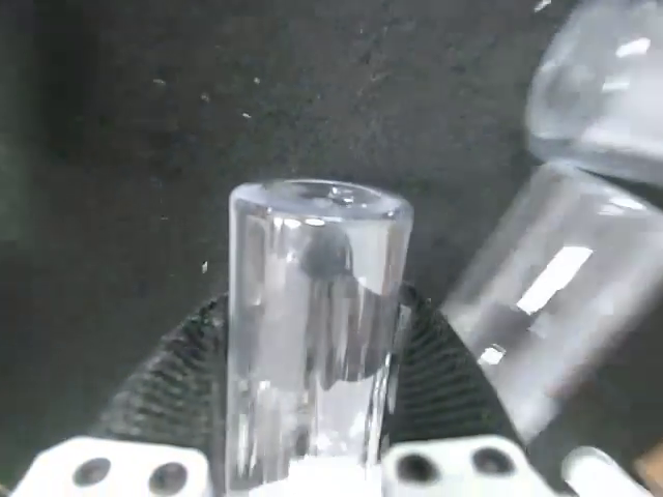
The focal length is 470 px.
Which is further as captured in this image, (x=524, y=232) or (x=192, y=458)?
(x=524, y=232)

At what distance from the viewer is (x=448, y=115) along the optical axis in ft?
0.46

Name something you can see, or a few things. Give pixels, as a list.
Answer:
- clear bottle (316, 269)

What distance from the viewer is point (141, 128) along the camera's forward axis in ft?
0.47

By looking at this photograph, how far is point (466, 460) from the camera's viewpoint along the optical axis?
3.05 inches

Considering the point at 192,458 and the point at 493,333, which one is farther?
the point at 493,333

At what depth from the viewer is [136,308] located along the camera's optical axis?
163mm

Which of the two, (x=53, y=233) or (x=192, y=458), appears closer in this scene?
(x=192, y=458)

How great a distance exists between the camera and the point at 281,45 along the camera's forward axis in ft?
0.44

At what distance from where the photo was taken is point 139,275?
15.9 centimetres

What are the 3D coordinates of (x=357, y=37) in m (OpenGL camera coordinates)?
(0.009, 0.058, -0.133)

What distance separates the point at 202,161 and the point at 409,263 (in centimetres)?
7.4

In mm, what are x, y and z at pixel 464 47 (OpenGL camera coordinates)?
(39, 55, -133)

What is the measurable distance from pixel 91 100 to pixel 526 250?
0.465 feet

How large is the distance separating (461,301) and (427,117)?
0.201 feet

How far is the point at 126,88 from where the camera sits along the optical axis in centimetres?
14.0

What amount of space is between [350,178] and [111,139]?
75 mm

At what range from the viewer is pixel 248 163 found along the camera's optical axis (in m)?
0.15
